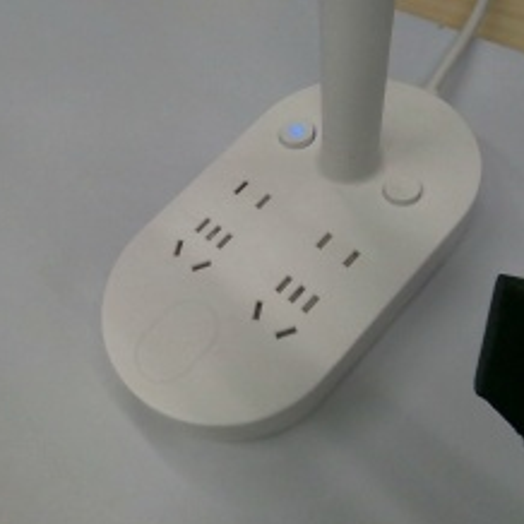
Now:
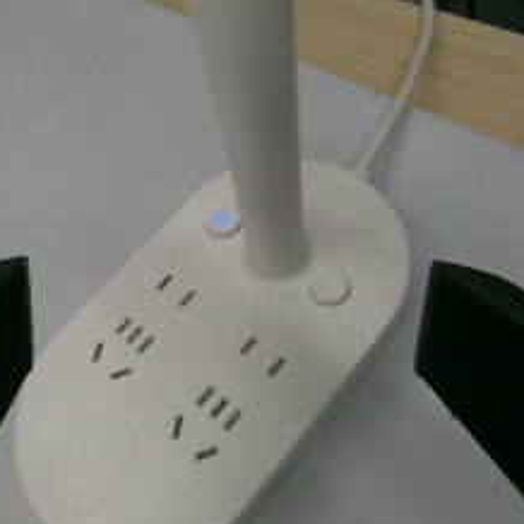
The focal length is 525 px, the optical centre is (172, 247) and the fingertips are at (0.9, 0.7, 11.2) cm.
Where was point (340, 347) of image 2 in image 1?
[413, 241]
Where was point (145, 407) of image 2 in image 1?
[225, 294]
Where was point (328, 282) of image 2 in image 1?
[401, 184]
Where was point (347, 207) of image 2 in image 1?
[419, 121]
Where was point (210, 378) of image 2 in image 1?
[287, 269]
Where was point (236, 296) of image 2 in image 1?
[311, 198]
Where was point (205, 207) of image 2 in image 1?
[279, 122]
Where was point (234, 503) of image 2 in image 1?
[312, 375]
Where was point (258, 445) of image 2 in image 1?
[335, 326]
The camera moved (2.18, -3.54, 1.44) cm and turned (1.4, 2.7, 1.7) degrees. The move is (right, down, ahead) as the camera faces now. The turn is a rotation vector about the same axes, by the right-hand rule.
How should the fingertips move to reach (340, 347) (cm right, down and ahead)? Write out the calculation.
Match in image 1: (413, 241)
Lens distortion: small
With the camera's turn undone = (413, 241) rotated by (-1.4, -2.7, -1.7) degrees = (384, 247)
Shift in y = 247 − 347 = -100 px
Pixels from centre = 247 − 247 = 0 px
Depth = (focal length × move down − pixels from centre × move ahead) ÷ shift = (525 × (-3.54) − 0 × 1.44) ÷ (-100) = (-1858.5 − 0) ÷ (-100) = -1858.5 ÷ (-100) = 18.6 cm
Right of the camera = (x − centre x) × depth ÷ focal length = (340 − 172) × 18.6 ÷ 525 = 6.0 cm
Down from the camera = (y − centre y) × depth ÷ focal length = (347 − 247) × 18.6 ÷ 525 = 3.5 cm
From the fingertips = (right, down, depth) − fingertips = (6.0, 3.5, 18.6) − (0.9, 0.7, 11.2) = (5.1, 2.8, 7.4) cm
Between the fingers? no
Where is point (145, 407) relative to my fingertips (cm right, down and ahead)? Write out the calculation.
Match in image 1: (225, 294)
Lens distortion: small
With the camera's turn undone = (225, 294) rotated by (-1.4, -2.7, -1.7) degrees = (202, 306)
Shift in y = 306 − 407 = -101 px
Pixels from centre = 306 − 247 = 59 px
Depth = (focal length × move down − pixels from centre × move ahead) ÷ shift = (525 × (-3.54) − 59 × 1.44) ÷ (-101) = (-1858.5 − 84.96) ÷ (-101) = -1943.46 ÷ (-101) = 19.2 cm
Right of the camera = (x − centre x) × depth ÷ focal length = (145 − 172) × 19.2 ÷ 525 = -1.0 cm
Down from the camera = (y − centre y) × depth ÷ focal length = (407 − 247) × 19.2 ÷ 525 = 5.9 cm
From the fingertips = (right, down, depth) − fingertips = (-1.0, 5.9, 19.2) − (0.9, 0.7, 11.2) = (-1.9, 5.2, 8.0) cm
Between the fingers? no
